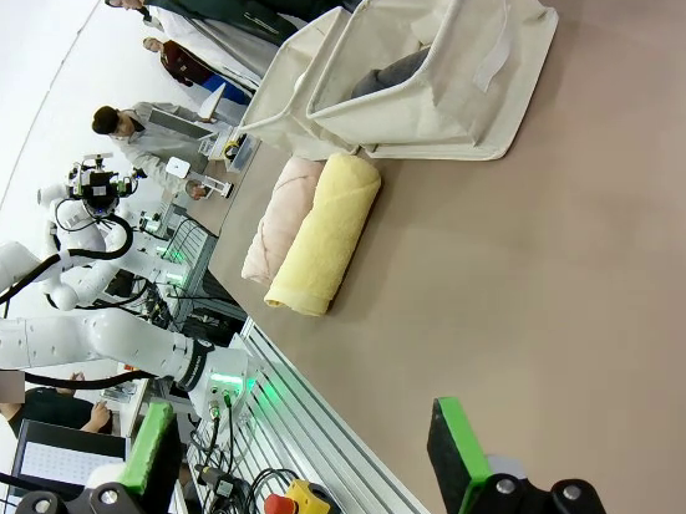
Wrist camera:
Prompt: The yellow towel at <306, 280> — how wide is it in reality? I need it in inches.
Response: 2.9 in wide.

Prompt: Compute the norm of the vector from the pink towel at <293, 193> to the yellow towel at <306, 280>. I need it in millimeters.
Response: Straight line: 199 mm.

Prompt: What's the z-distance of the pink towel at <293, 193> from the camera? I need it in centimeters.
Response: Depth: 69.6 cm.

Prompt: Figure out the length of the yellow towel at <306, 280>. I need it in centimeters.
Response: Maybe 20.8 cm.

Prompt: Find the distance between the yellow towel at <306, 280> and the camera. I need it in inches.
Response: Estimated at 22.0 in.

